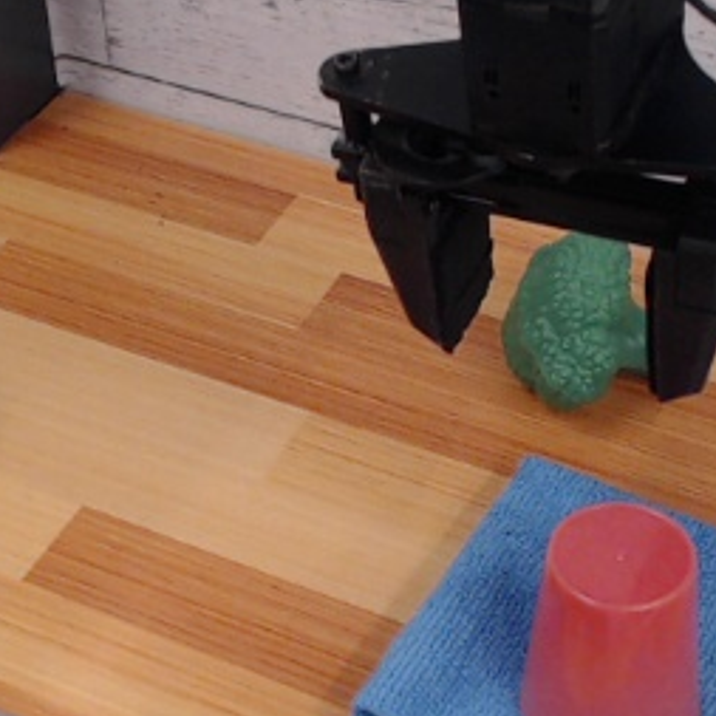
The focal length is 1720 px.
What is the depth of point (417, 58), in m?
0.353
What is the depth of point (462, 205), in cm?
36.2
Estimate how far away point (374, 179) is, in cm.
35.5
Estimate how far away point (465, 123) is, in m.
0.338
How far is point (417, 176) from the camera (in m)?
0.357
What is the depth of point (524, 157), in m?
0.331
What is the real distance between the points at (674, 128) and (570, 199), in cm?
2.8
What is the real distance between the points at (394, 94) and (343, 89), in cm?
1.1
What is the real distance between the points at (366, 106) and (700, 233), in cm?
7.2
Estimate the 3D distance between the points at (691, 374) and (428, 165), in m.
0.070
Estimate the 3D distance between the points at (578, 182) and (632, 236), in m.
0.015
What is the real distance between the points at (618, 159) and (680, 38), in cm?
3.7
